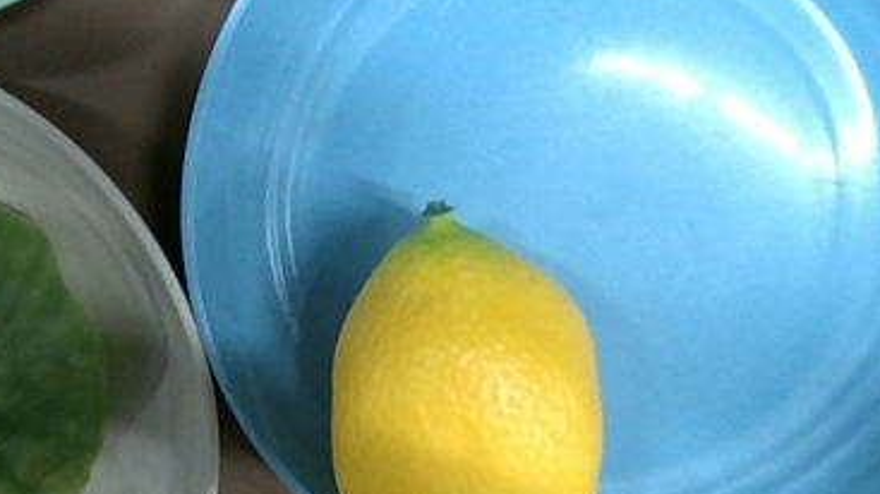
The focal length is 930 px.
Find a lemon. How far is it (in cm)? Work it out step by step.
Pixel: (466, 401)
Endpoints: (334, 400), (598, 400)
Span in pixels = 598 - 334 = 264 px
True span: about 5.5 cm
Distance = focal length * true span / span in pixels = 930 * 5.5 / 264 = 19.4 cm
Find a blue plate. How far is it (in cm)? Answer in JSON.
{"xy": [706, 29], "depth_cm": 21.3}
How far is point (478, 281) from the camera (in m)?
0.192
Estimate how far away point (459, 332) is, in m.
0.188
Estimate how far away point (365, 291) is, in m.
0.207
